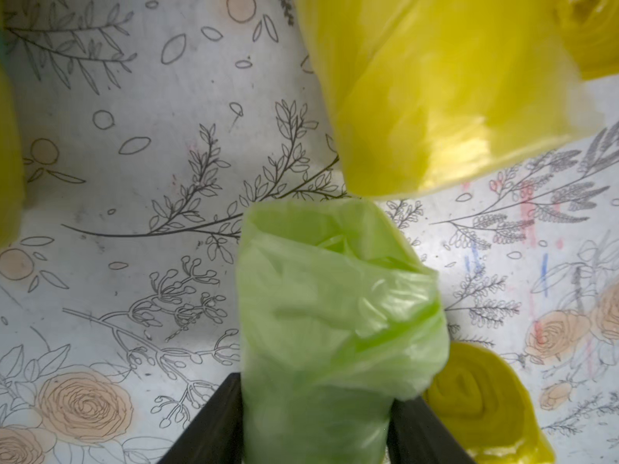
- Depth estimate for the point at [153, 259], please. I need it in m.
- Around 0.100 meters.
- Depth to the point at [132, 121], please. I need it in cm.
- Around 8.7 centimeters.
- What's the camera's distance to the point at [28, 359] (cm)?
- Around 10.6 centimeters.
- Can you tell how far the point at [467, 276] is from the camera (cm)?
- Around 11.5 centimeters.
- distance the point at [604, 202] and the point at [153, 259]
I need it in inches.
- Around 7.4 inches.
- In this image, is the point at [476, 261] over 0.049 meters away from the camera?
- Yes.
